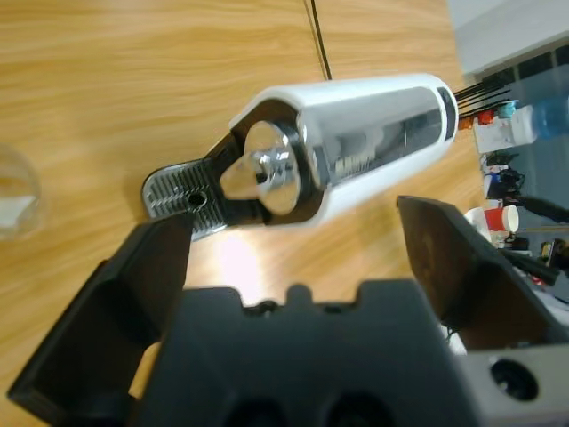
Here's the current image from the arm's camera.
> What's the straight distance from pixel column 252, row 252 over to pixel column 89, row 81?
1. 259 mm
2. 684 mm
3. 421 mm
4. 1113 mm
1
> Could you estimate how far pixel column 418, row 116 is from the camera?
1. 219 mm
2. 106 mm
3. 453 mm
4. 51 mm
1
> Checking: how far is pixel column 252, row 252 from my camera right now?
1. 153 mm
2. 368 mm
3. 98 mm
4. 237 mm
2
